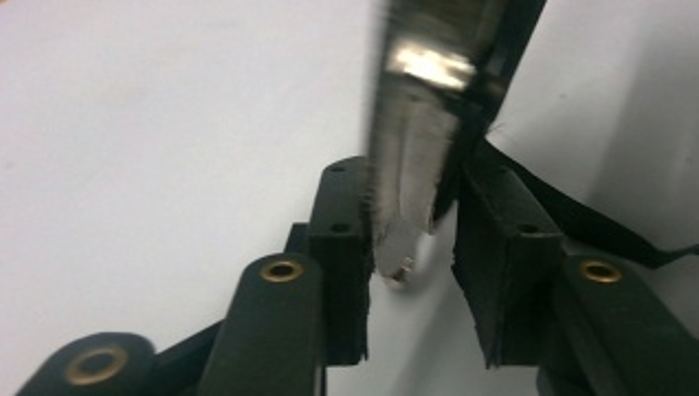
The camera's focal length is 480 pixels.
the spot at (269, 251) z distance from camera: 15.6 cm
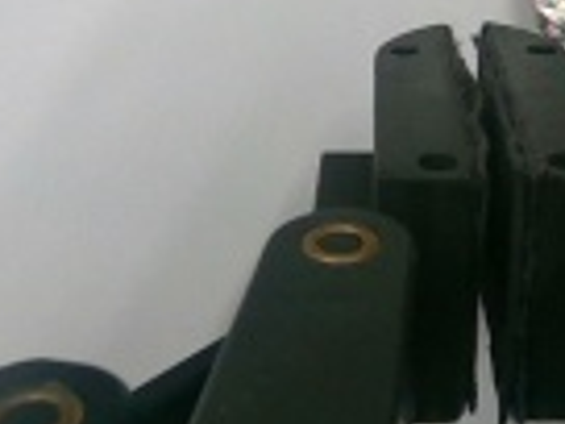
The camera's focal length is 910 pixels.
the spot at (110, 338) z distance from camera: 13.2 cm
